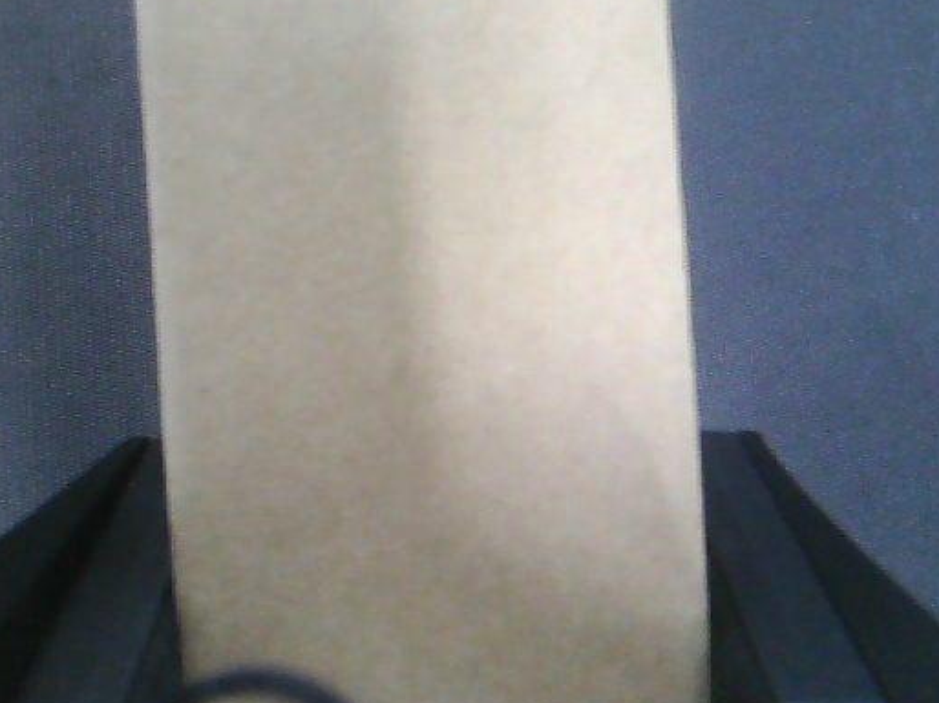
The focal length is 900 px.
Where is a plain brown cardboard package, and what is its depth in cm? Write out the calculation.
Location: (406, 83)
Opposite edges: (158, 292), (683, 257)
Apparent size = √((683 - 158)² + (292 - 257)²) = 526 px
Real size ≈ 4.8 cm
Distance = focal length · real size / apparent size = 900 · 4.8 / 526 = 8.2 cm
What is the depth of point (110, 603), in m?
0.08
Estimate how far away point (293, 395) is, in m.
0.08
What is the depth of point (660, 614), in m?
0.08
